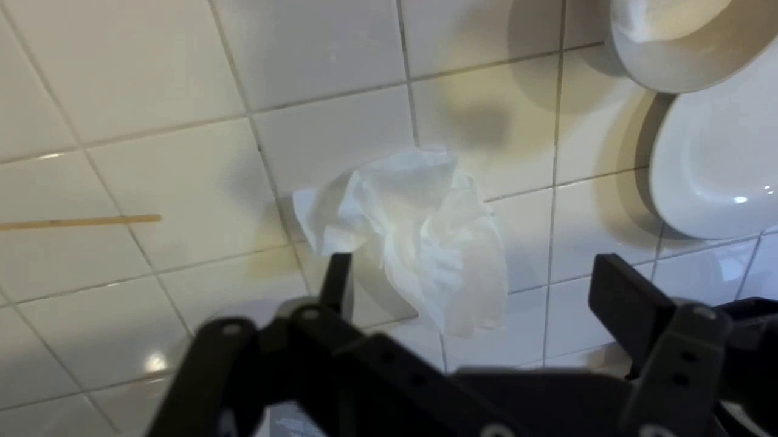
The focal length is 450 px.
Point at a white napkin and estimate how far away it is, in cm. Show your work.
Location: (419, 236)
Edges: (373, 161), (442, 333)
Size in pixels = √((442 − 373)² + (333 − 161)²) = 185 px
Physical size ≈ 15.4 cm
Distance = focal length × physical size ÷ size in pixels = 450 × 15.4 ÷ 185 = 37.5 cm
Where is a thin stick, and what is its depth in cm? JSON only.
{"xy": [85, 223], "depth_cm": 32.5}
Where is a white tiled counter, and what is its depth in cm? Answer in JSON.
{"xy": [152, 79], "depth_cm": 28.1}
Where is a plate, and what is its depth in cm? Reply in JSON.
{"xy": [722, 164], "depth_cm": 38.2}
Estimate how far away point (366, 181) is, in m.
0.340
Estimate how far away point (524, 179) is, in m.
0.366
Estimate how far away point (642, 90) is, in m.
0.340
